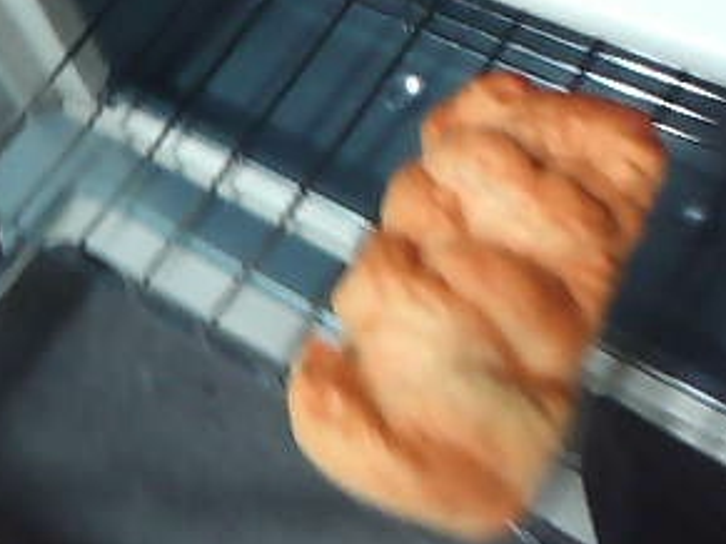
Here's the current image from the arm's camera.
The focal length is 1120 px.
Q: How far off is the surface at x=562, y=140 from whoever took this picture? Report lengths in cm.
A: 25 cm
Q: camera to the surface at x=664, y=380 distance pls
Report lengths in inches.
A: 12 in
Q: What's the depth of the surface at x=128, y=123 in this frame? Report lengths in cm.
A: 35 cm
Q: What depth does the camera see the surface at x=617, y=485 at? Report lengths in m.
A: 0.12 m
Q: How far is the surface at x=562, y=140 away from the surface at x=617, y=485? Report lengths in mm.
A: 141 mm
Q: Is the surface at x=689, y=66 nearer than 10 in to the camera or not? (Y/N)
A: Y
